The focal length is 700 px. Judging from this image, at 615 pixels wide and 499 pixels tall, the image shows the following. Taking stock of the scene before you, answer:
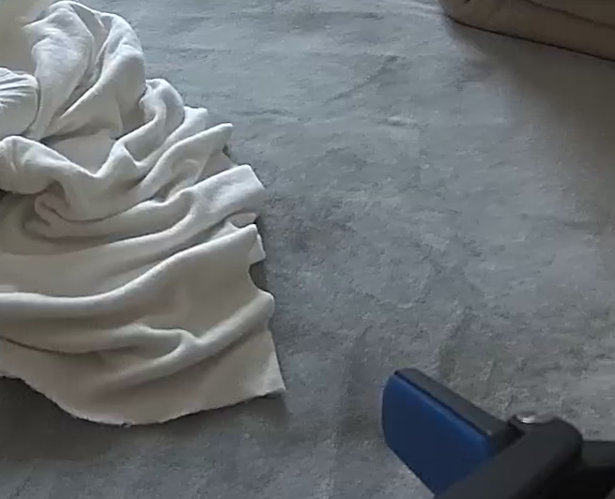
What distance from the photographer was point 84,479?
18.0cm

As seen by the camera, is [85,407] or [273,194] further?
[273,194]

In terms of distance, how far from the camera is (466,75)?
360 mm

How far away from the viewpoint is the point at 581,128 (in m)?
0.341

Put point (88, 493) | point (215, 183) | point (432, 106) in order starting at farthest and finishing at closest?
1. point (432, 106)
2. point (215, 183)
3. point (88, 493)

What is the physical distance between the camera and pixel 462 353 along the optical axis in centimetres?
22.9

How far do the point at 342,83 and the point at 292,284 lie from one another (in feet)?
0.446

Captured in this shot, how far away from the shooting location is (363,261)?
0.252 meters

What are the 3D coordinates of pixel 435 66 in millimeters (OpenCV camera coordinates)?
(71, -96, 362)

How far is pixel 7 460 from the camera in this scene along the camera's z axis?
0.179m

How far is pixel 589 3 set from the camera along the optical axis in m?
0.374

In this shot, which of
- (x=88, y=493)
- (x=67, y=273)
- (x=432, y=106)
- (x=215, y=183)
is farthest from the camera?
(x=432, y=106)

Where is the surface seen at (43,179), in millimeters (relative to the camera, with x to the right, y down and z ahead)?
(-88, -23, 221)

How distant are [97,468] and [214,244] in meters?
0.080

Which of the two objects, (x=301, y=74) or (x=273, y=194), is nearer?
(x=273, y=194)

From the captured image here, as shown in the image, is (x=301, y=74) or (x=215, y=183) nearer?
(x=215, y=183)

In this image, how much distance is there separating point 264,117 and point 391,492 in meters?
0.178

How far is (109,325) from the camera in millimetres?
205

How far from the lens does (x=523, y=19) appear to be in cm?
39.8

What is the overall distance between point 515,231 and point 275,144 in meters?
0.106

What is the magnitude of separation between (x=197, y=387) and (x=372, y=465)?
0.187 feet

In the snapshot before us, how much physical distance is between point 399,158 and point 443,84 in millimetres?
74

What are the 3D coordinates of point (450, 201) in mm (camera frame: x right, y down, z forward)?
(59, -19, 284)
